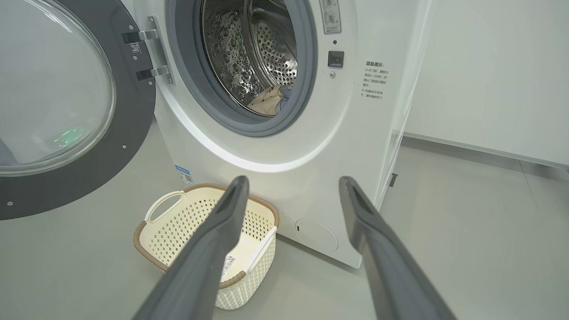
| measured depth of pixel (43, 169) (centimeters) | 38 |
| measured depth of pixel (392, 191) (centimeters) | 80 |
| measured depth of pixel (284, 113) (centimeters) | 43 |
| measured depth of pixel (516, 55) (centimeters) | 68 |
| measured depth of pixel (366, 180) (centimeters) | 40 |
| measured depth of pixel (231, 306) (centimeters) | 47 |
